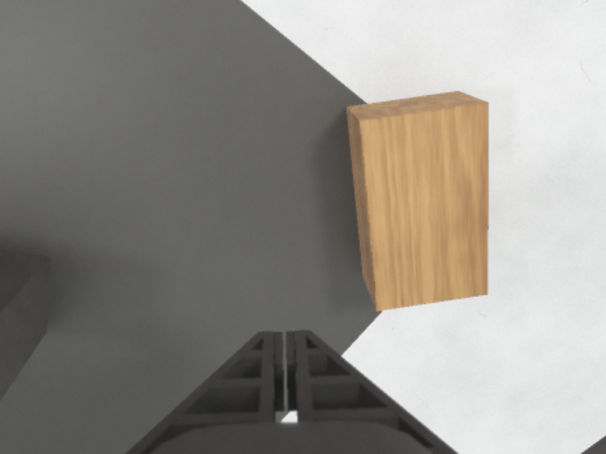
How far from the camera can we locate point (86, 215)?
23.2 centimetres

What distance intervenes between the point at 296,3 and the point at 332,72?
3.0cm

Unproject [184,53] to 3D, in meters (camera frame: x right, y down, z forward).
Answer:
(-0.047, -0.069, 0.211)

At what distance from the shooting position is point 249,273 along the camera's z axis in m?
0.249

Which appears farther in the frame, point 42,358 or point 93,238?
point 42,358

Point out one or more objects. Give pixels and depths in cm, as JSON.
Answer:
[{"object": "block", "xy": [422, 198], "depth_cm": 20.6}]

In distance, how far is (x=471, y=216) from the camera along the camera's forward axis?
8.27 inches

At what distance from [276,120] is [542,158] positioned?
4.75 inches

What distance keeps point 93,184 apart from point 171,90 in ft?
0.176

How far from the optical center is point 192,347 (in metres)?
0.262

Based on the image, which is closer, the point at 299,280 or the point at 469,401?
the point at 299,280

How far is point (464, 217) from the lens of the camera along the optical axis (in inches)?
8.27

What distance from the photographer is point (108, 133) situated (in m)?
0.220

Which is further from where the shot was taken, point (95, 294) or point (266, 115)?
point (95, 294)

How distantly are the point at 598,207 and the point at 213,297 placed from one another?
187 millimetres

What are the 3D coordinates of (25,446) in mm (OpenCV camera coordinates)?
(-144, 114, 276)

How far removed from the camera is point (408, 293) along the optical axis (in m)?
0.221

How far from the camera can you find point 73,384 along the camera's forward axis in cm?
26.4
